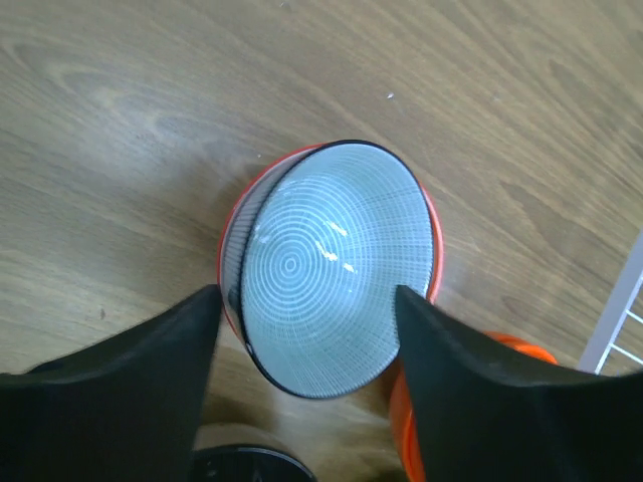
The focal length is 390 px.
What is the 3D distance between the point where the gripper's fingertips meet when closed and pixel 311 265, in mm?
57

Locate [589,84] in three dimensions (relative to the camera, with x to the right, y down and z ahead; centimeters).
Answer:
(20.3, -12.3, 29.7)

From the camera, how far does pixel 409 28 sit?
0.796 ft

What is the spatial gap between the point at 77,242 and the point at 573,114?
34.5 cm

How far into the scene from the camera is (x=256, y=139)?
0.730ft

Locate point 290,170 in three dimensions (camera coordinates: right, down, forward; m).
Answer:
(-0.013, -0.029, 0.149)

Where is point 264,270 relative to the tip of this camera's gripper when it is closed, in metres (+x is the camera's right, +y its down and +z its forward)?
(-0.023, -0.007, 0.044)

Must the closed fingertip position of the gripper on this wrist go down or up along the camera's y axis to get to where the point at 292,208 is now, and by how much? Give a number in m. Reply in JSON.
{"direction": "up", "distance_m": 0.036}

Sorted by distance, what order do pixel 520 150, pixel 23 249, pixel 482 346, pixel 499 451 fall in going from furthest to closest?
pixel 520 150 → pixel 23 249 → pixel 482 346 → pixel 499 451

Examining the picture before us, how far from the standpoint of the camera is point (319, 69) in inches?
8.99

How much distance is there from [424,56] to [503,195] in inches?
4.47

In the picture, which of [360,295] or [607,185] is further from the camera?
[607,185]

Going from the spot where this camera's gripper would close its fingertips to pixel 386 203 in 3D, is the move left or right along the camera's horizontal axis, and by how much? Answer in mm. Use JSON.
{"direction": "right", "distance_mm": 36}

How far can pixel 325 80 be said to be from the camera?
23.0cm

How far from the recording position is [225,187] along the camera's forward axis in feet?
0.72

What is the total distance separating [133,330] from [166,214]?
0.13 meters

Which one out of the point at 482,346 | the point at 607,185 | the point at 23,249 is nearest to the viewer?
the point at 482,346

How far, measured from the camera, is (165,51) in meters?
0.20

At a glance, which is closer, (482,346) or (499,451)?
(499,451)

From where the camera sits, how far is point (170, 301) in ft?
0.72

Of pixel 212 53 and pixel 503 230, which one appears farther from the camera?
pixel 503 230

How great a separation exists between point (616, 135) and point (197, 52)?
0.32 meters

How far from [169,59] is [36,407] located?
7.66 inches

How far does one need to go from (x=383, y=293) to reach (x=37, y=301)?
17.8 centimetres

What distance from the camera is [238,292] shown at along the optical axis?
0.448ft

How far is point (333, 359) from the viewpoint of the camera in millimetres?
189

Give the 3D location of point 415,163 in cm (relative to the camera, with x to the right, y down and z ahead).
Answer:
(6.0, -5.4, 25.8)
